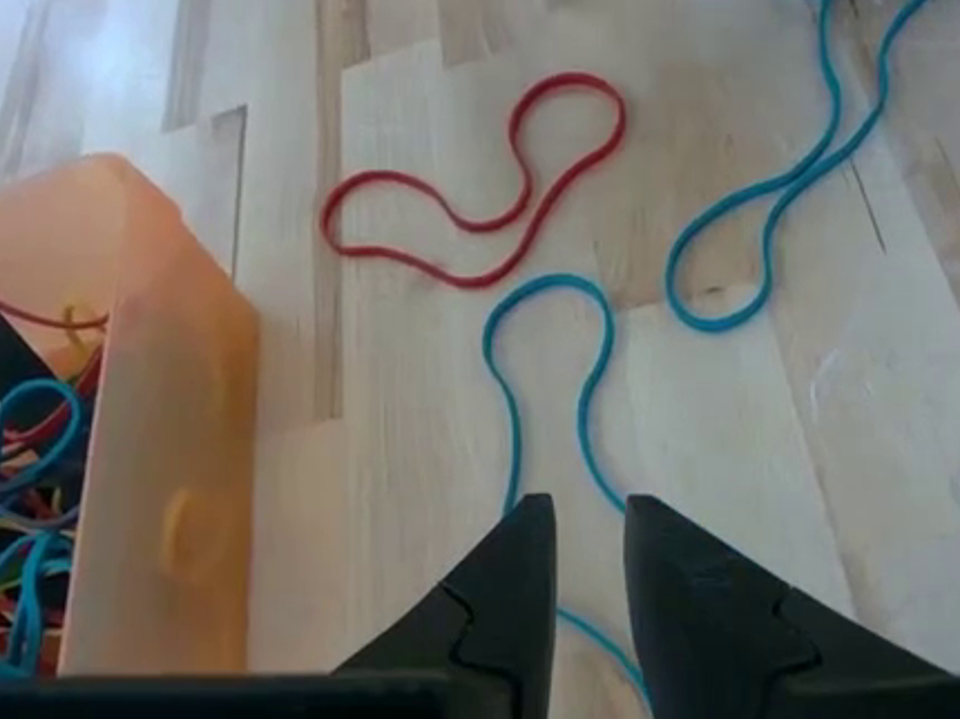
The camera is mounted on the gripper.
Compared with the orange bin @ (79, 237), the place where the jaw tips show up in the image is lower.
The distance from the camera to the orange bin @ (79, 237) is 22.7 cm.
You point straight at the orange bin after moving 15.2 cm to the left and 2.6 cm up.
